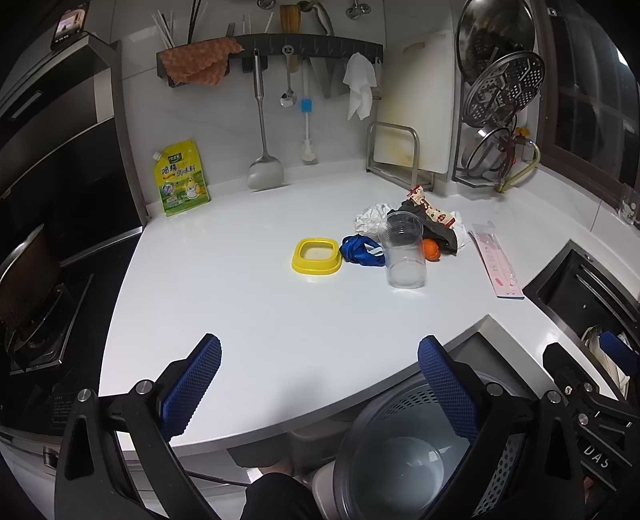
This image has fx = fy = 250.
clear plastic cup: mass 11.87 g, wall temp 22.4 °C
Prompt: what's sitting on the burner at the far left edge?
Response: It's a dark cooking pot.

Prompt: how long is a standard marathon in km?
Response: A standard marathon is about 42.2 km long.

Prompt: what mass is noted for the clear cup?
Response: The clear cup's noted mass is 11.87 g.

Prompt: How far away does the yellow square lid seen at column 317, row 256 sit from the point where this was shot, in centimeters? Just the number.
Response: 36.3

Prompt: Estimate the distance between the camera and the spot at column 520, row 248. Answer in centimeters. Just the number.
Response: 37.7

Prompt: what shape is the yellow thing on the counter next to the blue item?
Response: It's a square with rounded corners.

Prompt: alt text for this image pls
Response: Two black gripper arms with blue pads reach over a white kitchen counter with a small pile of clutter on it.

